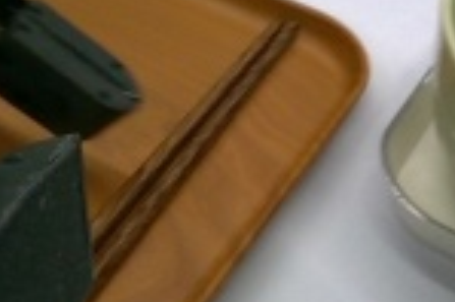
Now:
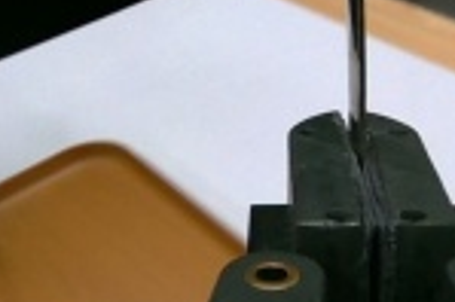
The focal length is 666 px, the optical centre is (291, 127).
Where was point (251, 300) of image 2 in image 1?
on the gripper
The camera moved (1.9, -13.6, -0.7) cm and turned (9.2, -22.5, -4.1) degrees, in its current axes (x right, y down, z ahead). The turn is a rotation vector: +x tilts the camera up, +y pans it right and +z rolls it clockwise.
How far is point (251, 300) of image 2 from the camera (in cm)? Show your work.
In image 1: it moves with the camera, so can't triangulate
Depth ~ 6.5 cm
